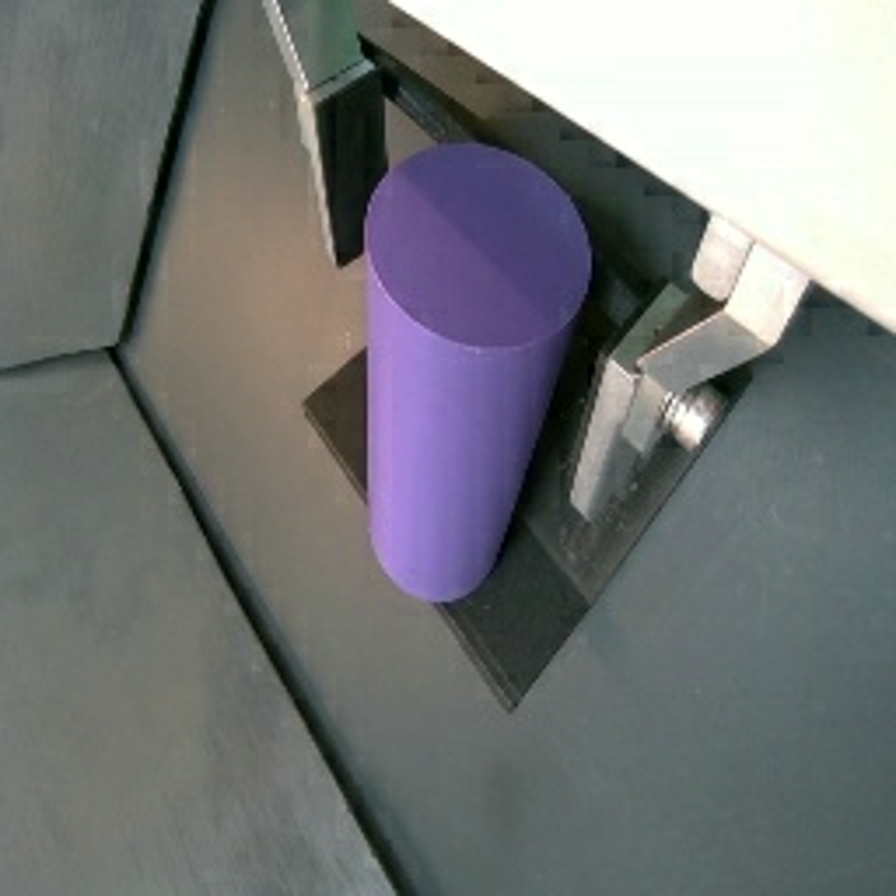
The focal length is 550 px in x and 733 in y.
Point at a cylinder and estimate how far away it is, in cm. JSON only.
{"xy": [481, 267], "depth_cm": 11.4}
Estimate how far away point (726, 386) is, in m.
0.16
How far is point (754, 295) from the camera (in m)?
0.08
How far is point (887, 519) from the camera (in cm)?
15.1
